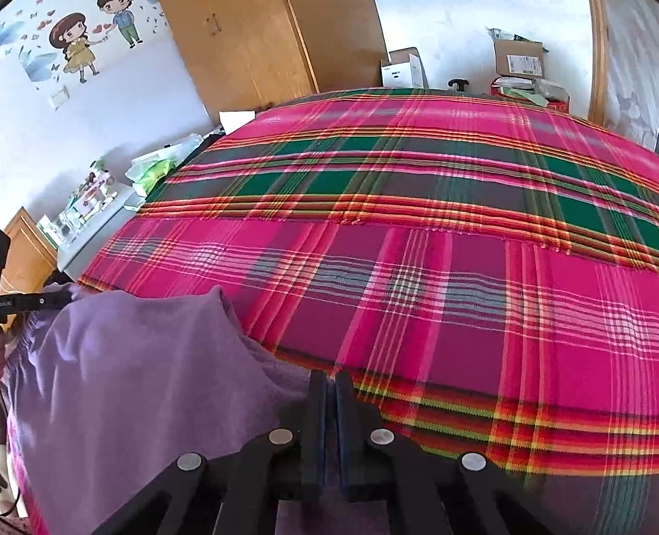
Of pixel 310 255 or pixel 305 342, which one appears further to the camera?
pixel 310 255

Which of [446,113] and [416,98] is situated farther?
[416,98]

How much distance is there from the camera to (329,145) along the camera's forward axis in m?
0.300

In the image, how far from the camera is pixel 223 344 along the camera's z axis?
0.128 m

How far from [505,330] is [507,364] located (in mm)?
18

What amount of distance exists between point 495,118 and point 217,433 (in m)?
0.400

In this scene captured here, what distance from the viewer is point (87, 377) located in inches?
5.04

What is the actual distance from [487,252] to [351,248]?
0.084 meters

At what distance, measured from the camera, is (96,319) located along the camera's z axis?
162mm

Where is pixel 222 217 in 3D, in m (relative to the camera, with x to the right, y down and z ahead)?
(-0.097, -0.047, 0.254)

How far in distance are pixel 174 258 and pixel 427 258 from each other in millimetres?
204

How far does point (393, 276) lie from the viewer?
16.2 cm

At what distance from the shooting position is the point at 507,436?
9.0cm

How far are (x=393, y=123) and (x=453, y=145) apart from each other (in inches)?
3.62

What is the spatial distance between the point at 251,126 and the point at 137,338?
387 millimetres

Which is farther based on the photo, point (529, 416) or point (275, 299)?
point (275, 299)

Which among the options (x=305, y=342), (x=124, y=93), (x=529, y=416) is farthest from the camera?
(x=124, y=93)

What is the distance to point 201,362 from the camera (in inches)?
4.88

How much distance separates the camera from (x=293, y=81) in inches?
37.28

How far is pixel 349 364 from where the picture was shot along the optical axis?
133 millimetres

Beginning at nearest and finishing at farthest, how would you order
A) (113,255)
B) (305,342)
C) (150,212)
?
(305,342) < (113,255) < (150,212)

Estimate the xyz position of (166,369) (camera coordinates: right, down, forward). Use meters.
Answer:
(-0.082, 0.049, 0.125)

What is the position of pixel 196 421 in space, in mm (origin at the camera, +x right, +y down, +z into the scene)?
(-59, 66, 107)
